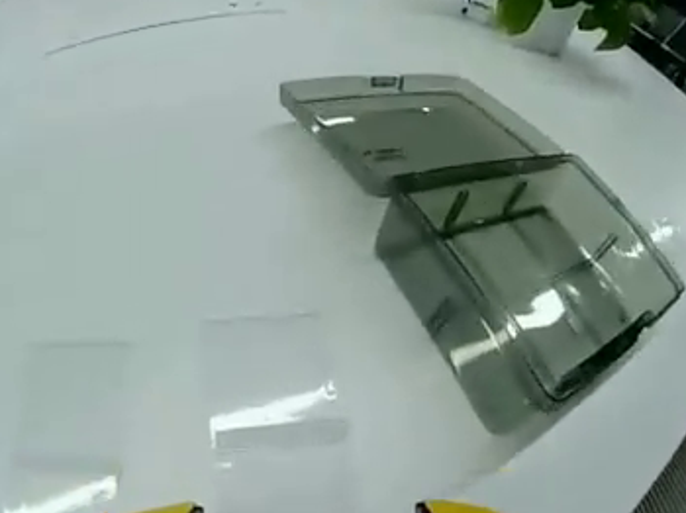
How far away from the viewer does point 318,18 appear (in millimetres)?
439

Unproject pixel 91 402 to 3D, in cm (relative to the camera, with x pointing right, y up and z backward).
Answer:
(-9.9, -5.5, -13.3)

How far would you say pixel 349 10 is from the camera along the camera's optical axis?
0.484 m

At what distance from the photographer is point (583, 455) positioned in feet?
0.524

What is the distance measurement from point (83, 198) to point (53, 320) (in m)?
0.080

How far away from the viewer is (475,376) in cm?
16.3

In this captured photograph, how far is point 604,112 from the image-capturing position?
0.480 meters

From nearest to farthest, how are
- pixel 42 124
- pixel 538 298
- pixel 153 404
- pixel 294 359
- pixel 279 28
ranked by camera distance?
pixel 153 404
pixel 294 359
pixel 538 298
pixel 42 124
pixel 279 28

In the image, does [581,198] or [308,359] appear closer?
[308,359]

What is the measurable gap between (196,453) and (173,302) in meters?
0.068

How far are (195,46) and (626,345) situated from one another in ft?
1.328

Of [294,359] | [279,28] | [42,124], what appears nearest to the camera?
[294,359]

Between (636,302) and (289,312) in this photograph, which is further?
(636,302)

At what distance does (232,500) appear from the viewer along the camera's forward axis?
12.4cm

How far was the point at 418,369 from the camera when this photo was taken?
0.173 meters

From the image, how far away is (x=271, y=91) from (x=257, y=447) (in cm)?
25.6

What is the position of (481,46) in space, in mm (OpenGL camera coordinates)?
(193, 297, -500)

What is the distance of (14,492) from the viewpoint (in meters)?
0.101

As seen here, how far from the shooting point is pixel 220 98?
0.281m

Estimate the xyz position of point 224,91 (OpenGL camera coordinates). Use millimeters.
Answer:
(-86, 129, -289)

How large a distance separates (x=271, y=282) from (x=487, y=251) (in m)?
0.123

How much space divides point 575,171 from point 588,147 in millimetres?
178

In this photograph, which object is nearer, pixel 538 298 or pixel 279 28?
pixel 538 298
